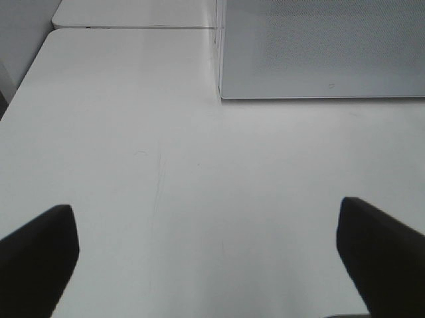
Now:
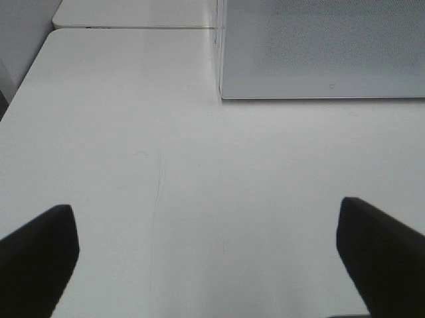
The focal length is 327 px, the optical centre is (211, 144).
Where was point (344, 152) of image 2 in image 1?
[344, 151]
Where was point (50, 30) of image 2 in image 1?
[50, 30]
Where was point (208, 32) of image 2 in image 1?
[207, 32]
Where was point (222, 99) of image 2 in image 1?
[222, 99]
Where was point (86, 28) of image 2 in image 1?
[86, 28]
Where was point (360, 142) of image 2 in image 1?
[359, 142]
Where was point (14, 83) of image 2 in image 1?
[13, 83]
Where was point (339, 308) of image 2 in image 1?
[338, 308]
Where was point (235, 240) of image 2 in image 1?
[234, 240]
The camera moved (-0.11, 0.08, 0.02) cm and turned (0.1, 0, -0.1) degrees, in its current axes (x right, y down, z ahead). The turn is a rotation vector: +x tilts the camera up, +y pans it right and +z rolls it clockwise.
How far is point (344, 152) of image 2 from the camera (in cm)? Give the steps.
Same point in image 1: (344, 151)
Lens distortion: small
Corrected for the turn = (344, 151) rotated by (-0.1, 0, 0.1) degrees = (344, 152)
Parallax in x = 344 - 344 = 0 px, too small to triangulate
Depth by eye: about 48.0 cm
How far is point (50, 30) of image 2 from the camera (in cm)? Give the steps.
Same point in image 1: (50, 30)
Lens distortion: small
Corrected for the turn = (50, 30) rotated by (-0.1, 0, 0.1) degrees = (50, 30)
Parallax in x = 50 - 50 = 0 px, too small to triangulate
Depth by eye: about 72.8 cm
